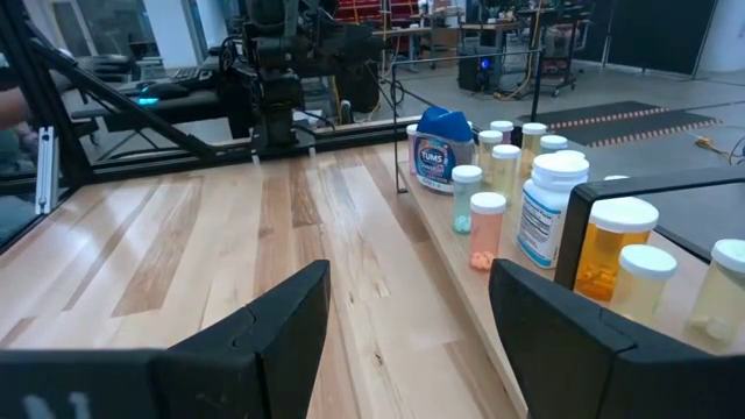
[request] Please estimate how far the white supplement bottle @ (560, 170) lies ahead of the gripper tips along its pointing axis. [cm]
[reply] 17 centimeters
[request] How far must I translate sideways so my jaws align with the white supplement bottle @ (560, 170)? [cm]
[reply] right: 12 centimeters
